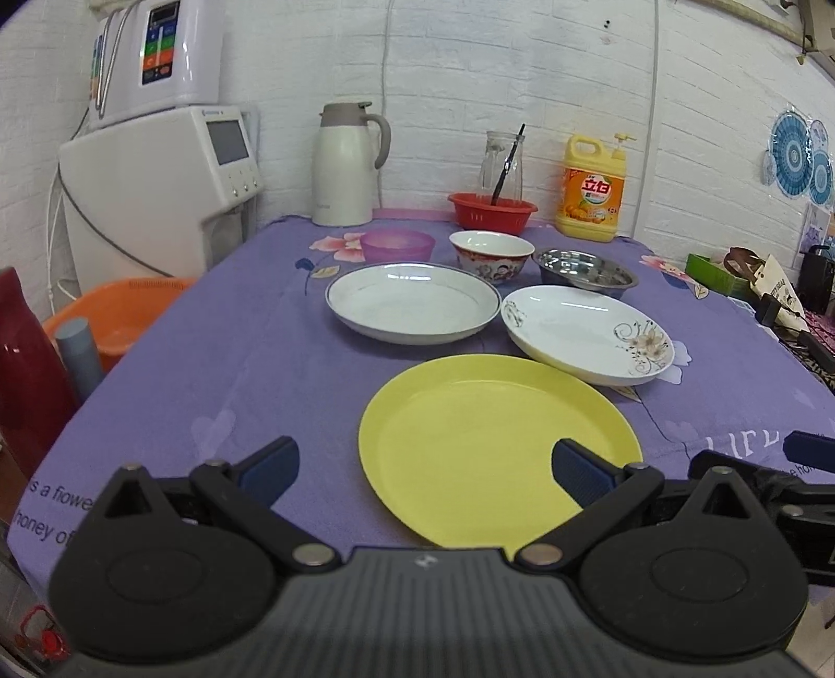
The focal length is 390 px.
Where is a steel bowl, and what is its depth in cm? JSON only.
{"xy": [585, 267], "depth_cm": 49.7}
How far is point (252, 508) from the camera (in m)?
0.071
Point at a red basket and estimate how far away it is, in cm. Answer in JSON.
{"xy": [493, 212], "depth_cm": 69.0}
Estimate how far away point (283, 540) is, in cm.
6.2
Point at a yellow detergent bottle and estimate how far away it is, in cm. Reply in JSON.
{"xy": [593, 191], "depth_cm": 74.4}
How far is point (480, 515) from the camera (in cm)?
20.1
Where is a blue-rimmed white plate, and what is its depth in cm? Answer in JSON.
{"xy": [412, 303], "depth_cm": 41.5}
